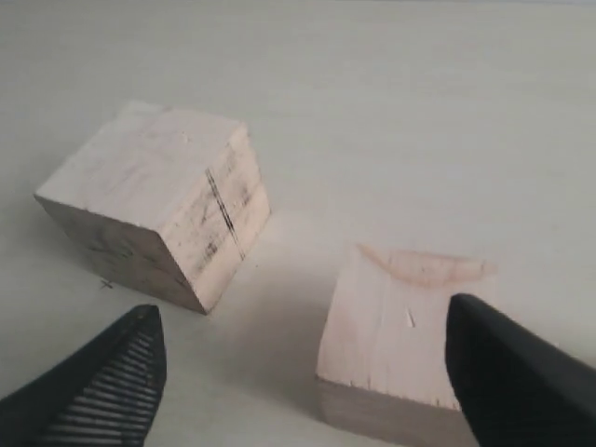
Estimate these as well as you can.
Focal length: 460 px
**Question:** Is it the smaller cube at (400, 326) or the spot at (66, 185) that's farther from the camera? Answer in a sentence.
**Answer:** The spot at (66, 185) is farther.

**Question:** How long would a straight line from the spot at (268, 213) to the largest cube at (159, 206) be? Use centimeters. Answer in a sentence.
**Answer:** My estimate is 9.8 cm.

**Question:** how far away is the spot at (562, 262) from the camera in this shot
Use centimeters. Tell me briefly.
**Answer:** Approximately 24.5 cm.

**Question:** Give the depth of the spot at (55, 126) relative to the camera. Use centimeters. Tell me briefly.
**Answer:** Approximately 40.9 cm.

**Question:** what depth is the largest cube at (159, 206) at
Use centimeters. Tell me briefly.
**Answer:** Roughly 20.7 cm.

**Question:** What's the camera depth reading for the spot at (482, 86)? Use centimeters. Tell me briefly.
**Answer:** 35.6 cm from the camera.

